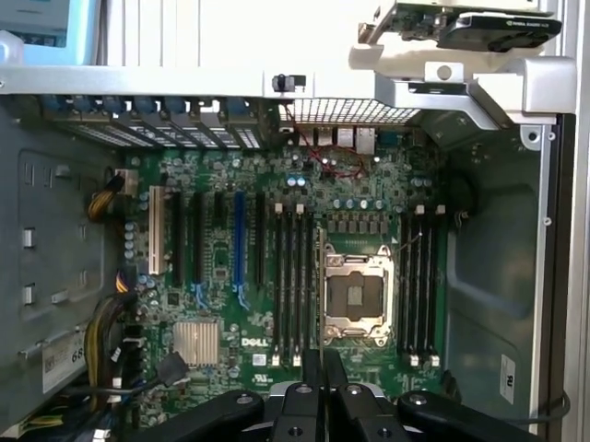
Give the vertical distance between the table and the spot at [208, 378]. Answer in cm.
about 2.1 cm
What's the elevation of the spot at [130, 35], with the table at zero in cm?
about 0.0 cm
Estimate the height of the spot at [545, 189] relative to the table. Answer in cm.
about 17.2 cm
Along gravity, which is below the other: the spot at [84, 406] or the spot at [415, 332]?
the spot at [415, 332]
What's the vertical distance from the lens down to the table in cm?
about 38.5 cm
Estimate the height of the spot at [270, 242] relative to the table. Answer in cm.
about 1.9 cm
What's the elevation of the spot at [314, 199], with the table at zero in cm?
about 1.9 cm
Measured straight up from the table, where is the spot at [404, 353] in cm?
about 3.2 cm
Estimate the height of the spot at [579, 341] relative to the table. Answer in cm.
about 0.0 cm
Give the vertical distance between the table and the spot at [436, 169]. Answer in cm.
about 1.9 cm
